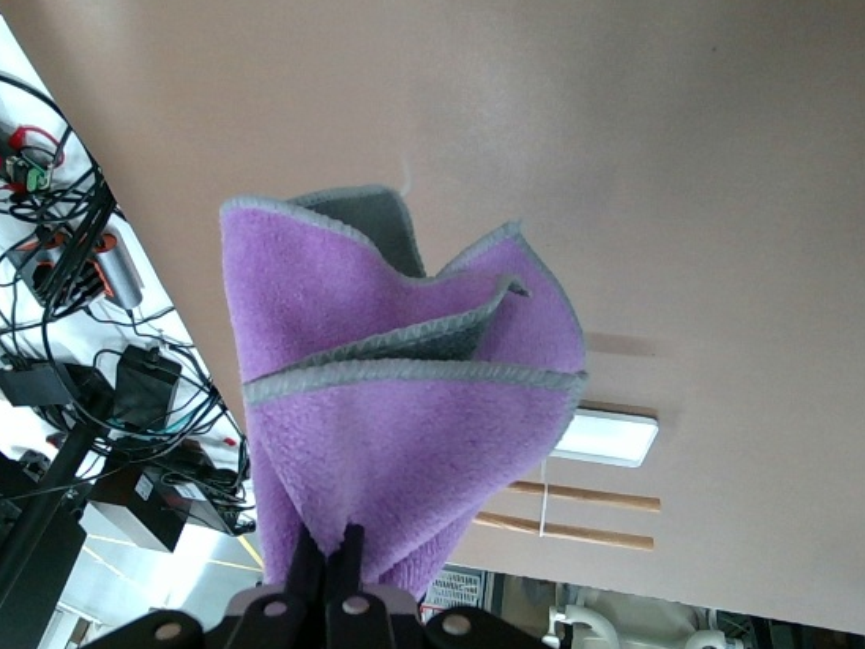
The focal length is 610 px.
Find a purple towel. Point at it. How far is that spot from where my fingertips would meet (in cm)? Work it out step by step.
Where the fingertips would meet: at (333, 553), depth ≈ 16.4 cm
Purple towel: at (406, 392), depth ≈ 14.9 cm
Forward = object depth − fingertip depth = 14.9 − 16.4 = -1.5 cm
Right of the fingertips ≈ 1.9 cm
Down from the fingertips ≈ -4.5 cm
Total distance = √(forward² + right² + down²) = √((-1.5)² + 1.9² + (-4.5)²) = 5.1 cm
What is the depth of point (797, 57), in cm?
37.7
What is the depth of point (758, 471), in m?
0.740
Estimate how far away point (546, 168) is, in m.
0.477
